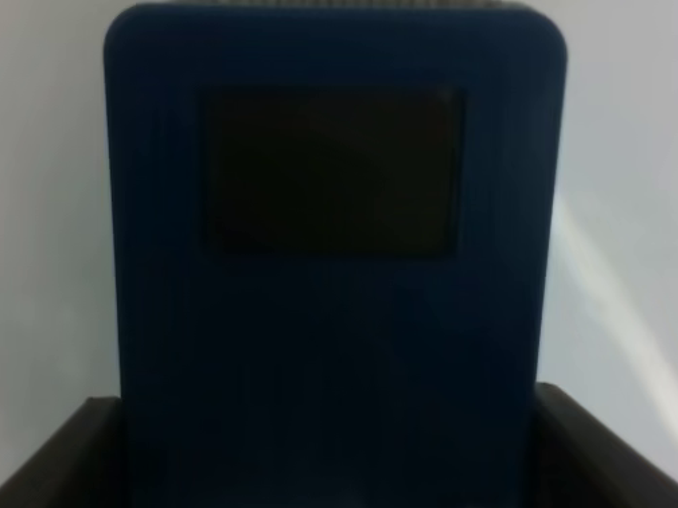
**Depth reading at point column 206, row 165, in metres? Reply in plain English.**
0.094m or so.

**Can you tell me whether point column 3, row 42 or point column 498, row 481 is closer to the camera? Reply in plain English.**
Point column 498, row 481, I think.

**depth of point column 45, row 366
I need it in metres. Reply in plain English.**
0.248m.

**Would you say point column 211, row 475 sits under 0.047m away from the camera?**
Nope.

**How far is point column 3, row 42 located from point column 571, row 280, in metres? Reply in plain English.**
Roughly 0.178m in a straight line.

**In this picture, how far from the camera is point column 41, row 409, in metres? Reply in plain English.**
0.250m.

